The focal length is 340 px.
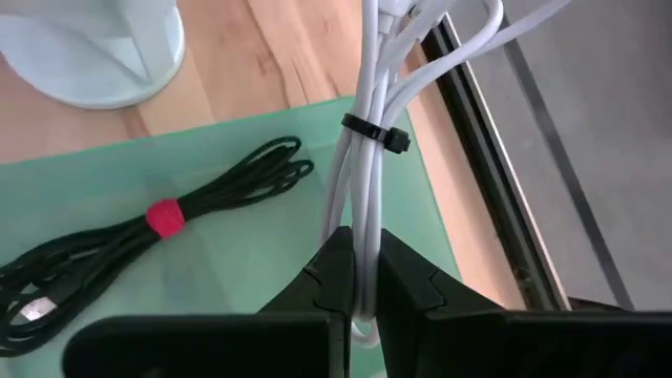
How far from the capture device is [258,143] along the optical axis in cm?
21.3

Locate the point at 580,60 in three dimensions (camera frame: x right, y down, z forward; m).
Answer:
(1.110, -0.575, 1.525)

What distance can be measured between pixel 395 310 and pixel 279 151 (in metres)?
0.160

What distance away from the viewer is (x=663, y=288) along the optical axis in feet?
4.876

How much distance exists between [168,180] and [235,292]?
0.085 metres

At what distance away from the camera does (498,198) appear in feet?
0.901

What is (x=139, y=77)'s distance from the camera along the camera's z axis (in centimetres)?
21.5

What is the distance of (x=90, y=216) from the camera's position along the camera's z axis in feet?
0.671

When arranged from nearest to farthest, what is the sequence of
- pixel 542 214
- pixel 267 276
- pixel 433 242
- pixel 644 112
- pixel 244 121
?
1. pixel 244 121
2. pixel 267 276
3. pixel 433 242
4. pixel 542 214
5. pixel 644 112

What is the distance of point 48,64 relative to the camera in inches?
8.04

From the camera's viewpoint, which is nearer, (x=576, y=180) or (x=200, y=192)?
(x=200, y=192)

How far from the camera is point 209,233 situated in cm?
22.2

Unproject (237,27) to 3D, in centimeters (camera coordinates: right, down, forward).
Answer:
(-7.1, -11.8, 25.1)

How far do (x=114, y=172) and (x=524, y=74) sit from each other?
1643 mm

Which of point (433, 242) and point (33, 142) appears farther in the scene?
point (433, 242)

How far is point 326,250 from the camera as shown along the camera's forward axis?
0.087 m

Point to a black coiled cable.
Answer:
(147, 236)

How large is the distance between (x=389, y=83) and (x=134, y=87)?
189 mm
